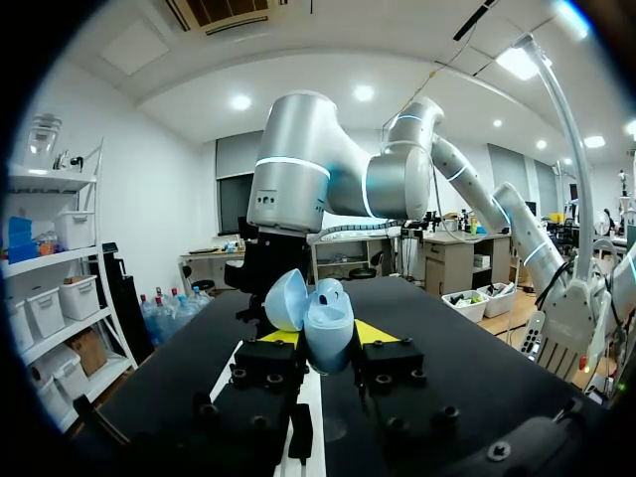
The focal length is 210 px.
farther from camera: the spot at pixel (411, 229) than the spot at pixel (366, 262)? no
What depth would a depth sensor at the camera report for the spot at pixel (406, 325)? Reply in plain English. About 0.40 metres.
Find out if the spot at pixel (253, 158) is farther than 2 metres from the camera yes
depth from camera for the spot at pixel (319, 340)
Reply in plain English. It's roughly 0.11 metres from the lens.
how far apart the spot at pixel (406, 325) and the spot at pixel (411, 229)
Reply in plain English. approx 1.95 metres
